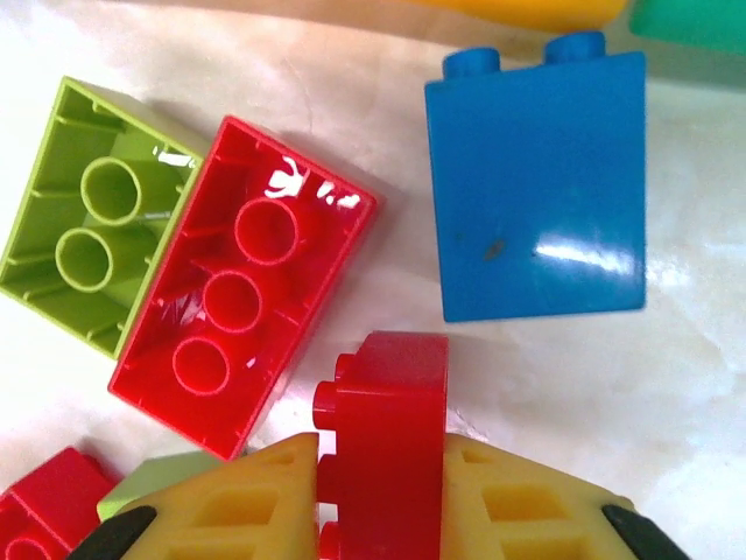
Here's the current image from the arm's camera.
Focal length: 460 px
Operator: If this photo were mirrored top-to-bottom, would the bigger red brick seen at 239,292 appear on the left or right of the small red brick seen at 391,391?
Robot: left
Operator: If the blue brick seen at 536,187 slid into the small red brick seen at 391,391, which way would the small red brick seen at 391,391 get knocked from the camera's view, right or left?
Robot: left
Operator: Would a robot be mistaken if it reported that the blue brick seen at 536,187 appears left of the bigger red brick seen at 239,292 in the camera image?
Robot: yes
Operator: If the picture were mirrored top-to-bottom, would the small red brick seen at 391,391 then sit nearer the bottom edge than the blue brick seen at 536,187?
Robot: no
